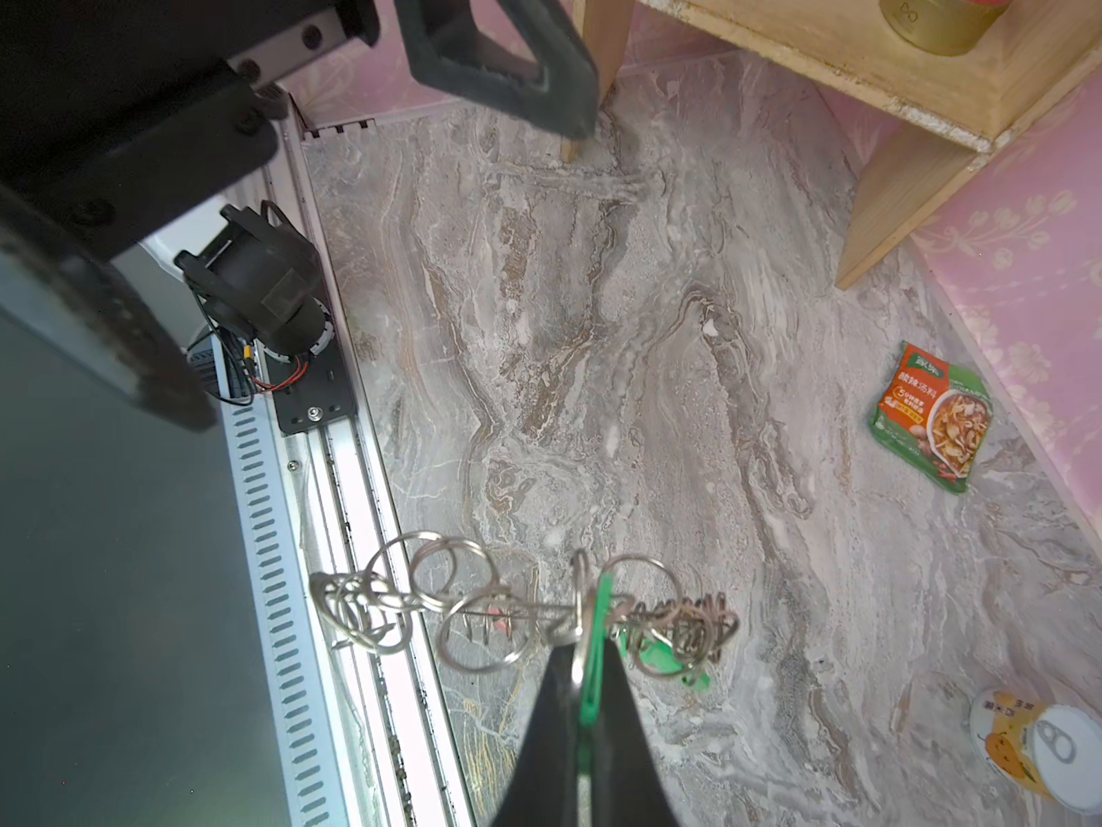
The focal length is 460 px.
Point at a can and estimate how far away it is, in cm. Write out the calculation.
Location: (1045, 745)
Edges: (1025, 787), (1064, 706)
Size in the image = sqrt((1064 - 1025)**2 + (787 - 706)**2) = 90 px
Real size ~ 7.5 cm
Distance = focal length * real size / size in the image = 460 * 7.5 / 90 = 38.3 cm
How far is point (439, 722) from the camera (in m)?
0.401
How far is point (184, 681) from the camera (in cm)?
38.6
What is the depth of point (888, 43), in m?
0.416
